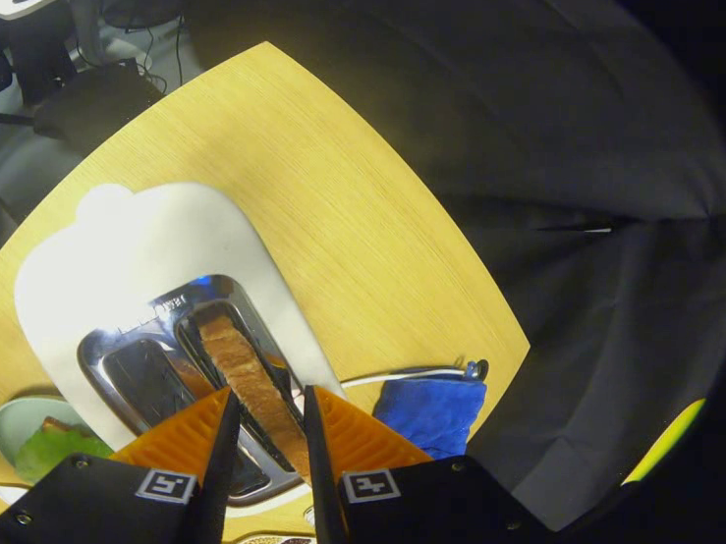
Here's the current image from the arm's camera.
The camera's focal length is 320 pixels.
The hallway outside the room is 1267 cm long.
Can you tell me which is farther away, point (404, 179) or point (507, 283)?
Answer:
point (507, 283)
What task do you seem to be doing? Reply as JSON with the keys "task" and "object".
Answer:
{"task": "putting bread into or taking it out of a toaster", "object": "bread"}
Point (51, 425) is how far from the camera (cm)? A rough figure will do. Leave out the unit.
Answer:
17
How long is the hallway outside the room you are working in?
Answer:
The hallway outside the room is 1267 cm long.
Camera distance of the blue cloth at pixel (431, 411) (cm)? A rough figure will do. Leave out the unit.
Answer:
39
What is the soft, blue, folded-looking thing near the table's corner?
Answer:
It is a blue cloth.
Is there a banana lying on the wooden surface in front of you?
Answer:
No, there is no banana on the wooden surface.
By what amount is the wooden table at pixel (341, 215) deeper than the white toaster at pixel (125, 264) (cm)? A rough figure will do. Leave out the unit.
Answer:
28
